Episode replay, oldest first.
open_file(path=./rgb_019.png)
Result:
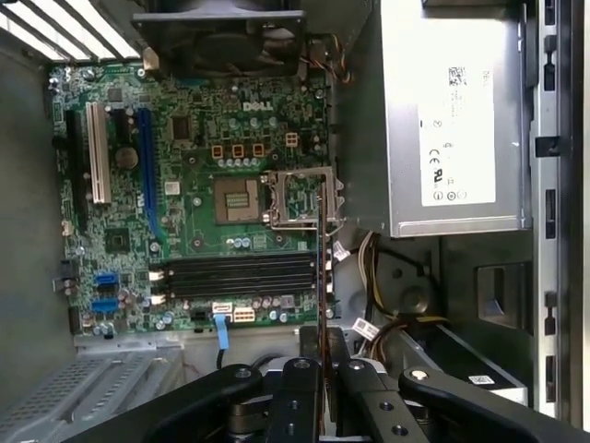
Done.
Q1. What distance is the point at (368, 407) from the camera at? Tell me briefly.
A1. Close to 0.090 m.

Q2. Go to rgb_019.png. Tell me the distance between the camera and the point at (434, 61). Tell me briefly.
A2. Estimated at 0.195 m.

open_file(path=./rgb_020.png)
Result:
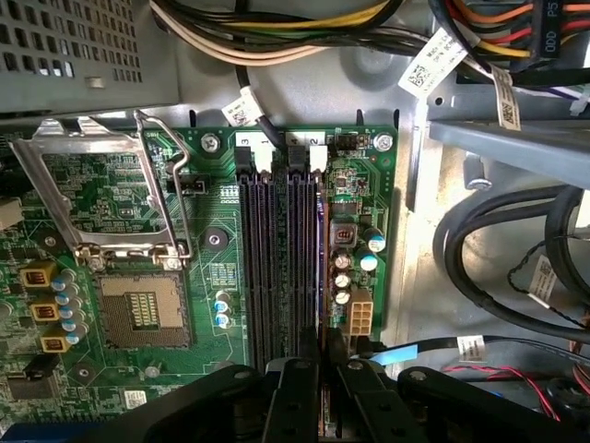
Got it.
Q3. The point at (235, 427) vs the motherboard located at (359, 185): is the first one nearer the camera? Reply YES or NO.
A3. YES

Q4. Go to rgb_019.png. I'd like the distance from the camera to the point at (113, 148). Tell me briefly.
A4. 0.322 m from the camera.

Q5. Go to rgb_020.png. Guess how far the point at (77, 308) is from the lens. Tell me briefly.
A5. 0.174 m.

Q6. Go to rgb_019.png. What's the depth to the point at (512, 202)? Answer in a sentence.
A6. Its depth is about 0.203 m.

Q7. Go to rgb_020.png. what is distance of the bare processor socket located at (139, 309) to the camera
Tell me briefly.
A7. About 0.178 m from the camera.

